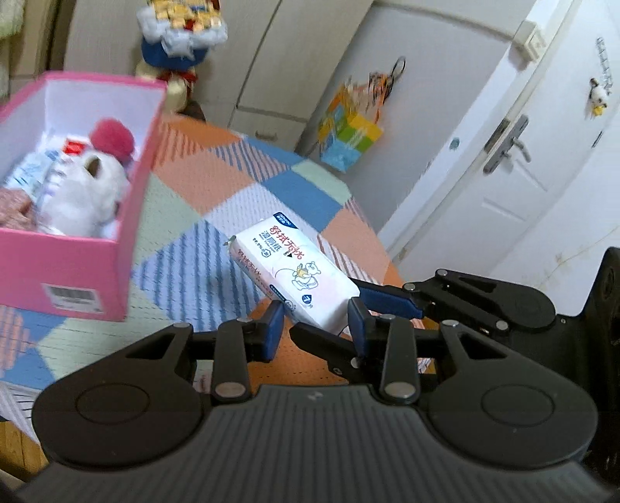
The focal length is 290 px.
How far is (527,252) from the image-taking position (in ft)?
4.084

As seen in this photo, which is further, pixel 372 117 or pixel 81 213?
pixel 372 117

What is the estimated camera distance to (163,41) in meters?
0.513

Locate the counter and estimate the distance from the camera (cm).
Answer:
(216, 186), 39.3 cm

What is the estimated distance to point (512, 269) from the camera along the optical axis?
1.316 meters

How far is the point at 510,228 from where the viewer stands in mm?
1102

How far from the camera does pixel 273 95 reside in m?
1.054

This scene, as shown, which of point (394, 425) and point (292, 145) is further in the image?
point (292, 145)

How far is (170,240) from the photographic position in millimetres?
296

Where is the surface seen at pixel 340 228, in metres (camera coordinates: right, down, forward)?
(0.045, -0.016, 0.467)

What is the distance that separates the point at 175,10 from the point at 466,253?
133.5 cm

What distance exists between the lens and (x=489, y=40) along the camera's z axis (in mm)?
518

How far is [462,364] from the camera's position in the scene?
0.213 feet

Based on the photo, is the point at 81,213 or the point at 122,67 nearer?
the point at 81,213

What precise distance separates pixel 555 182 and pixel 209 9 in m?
1.468

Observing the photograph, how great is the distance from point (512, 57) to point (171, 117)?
823 mm

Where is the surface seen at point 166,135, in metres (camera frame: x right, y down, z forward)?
(-0.253, -0.179, 0.434)

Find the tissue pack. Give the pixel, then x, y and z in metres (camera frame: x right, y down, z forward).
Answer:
(289, 272), at (-0.013, 0.020, 0.167)

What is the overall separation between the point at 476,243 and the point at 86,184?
1248 millimetres
